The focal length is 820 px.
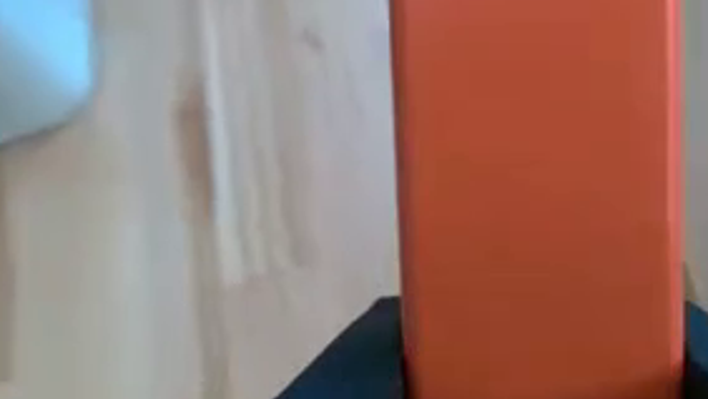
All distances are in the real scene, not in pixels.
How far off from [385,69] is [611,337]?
27.3 centimetres

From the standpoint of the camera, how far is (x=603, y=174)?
81 millimetres

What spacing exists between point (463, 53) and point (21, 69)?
308 mm

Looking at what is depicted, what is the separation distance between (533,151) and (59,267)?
1.038 ft

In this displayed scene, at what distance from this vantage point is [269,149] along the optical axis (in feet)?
1.150

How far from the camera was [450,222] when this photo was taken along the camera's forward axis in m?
0.084

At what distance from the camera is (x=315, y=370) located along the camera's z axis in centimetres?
8.4

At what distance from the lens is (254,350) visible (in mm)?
320

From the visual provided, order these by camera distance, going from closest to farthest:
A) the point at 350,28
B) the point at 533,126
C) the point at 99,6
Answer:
the point at 533,126 < the point at 350,28 < the point at 99,6

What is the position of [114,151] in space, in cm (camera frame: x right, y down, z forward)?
(-10.5, -2.1, 37.6)

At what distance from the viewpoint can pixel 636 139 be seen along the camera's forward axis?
3.17 inches

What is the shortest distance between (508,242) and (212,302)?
0.860 feet

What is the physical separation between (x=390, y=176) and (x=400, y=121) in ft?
0.801

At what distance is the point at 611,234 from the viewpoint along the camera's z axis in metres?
0.082

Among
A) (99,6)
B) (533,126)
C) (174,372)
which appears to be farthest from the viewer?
(99,6)

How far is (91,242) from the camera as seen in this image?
0.362m

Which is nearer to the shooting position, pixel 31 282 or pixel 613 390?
pixel 613 390

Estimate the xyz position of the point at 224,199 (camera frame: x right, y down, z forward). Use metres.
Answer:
(-0.053, 0.000, 0.349)

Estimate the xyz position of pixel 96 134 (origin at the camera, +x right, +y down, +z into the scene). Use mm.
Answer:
(-114, -30, 382)

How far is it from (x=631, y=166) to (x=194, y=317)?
0.896 ft

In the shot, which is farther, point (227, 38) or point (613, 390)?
point (227, 38)

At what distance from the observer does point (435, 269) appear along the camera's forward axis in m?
0.085

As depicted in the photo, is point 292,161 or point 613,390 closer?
point 613,390
